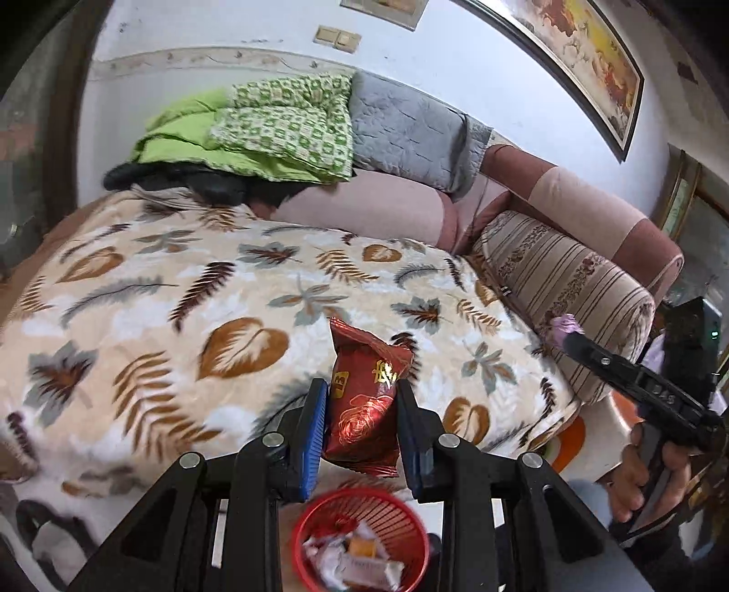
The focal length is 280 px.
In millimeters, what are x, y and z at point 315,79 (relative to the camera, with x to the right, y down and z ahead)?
(-157, -838, 728)

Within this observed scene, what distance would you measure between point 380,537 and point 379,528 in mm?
26

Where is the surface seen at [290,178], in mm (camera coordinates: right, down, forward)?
(-210, -411, 758)

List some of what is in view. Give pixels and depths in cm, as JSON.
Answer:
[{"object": "leaf-patterned blanket", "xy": [182, 310], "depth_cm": 39.5}, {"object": "red snack wrapper", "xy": [365, 401], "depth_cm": 10.3}, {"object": "red basket", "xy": [410, 519], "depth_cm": 35.6}, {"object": "crumpled purple ball", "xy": [563, 326], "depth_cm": 17.8}]

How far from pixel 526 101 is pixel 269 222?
1415mm

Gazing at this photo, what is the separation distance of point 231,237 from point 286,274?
0.679 ft

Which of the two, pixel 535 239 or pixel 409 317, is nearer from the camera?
pixel 409 317

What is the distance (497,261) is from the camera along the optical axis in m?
0.914

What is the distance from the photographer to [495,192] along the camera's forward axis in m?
0.973

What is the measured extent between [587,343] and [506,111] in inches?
56.16

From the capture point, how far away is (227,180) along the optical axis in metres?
0.669

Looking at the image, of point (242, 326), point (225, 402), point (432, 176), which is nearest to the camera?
point (225, 402)

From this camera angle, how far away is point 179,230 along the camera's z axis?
0.559 m

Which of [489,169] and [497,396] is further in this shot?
[489,169]

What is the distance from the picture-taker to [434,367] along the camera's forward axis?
0.497 metres

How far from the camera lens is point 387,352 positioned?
4.97 inches

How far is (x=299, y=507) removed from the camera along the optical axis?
1.275 ft

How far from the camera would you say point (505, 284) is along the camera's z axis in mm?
860
